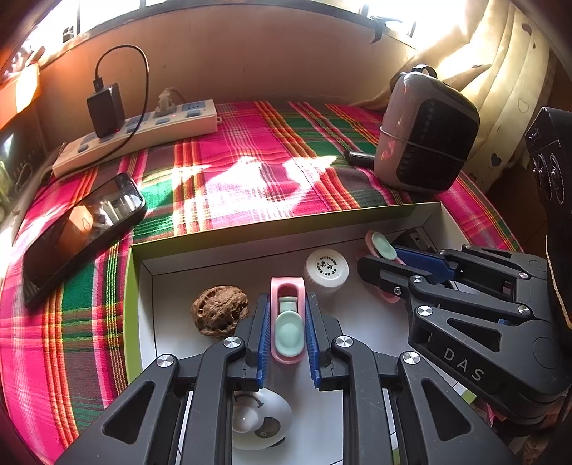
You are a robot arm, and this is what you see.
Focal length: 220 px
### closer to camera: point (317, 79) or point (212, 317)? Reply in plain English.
Going with point (212, 317).

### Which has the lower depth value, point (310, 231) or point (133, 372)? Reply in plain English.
Point (133, 372) is closer to the camera.

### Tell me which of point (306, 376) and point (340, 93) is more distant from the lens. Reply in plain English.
Farther: point (340, 93)

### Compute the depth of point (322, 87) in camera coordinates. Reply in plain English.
Somewhere near 36.1 centimeters.

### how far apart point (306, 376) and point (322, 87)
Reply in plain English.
Looks like 46.8 centimeters.

